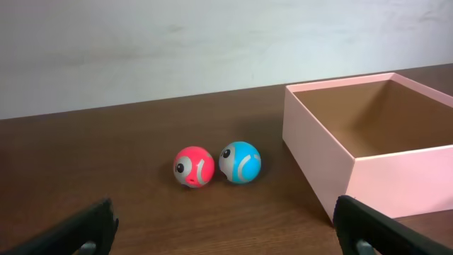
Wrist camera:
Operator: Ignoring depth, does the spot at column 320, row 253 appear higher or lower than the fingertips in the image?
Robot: lower
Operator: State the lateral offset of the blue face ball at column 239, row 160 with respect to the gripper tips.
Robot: 0.6 in to the right
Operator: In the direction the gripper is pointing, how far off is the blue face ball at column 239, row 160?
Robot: 7.2 in
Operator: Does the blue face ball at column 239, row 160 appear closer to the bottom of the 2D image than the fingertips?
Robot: no
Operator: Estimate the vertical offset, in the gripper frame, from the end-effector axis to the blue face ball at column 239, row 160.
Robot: 3.9 in down
